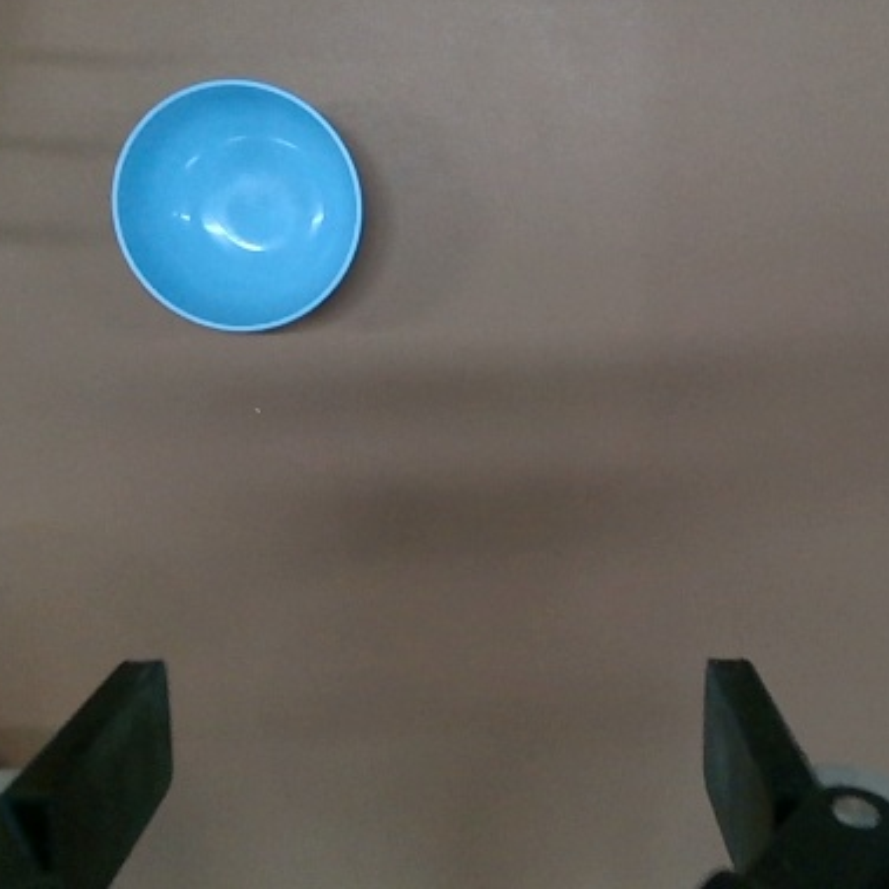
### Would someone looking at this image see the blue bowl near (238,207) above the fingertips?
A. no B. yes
B.

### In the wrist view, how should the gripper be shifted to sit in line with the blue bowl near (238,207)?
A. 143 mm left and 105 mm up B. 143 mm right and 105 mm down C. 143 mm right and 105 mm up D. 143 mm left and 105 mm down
A.

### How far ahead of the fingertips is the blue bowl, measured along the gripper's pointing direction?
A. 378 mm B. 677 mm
A.

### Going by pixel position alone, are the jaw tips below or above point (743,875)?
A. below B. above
B.

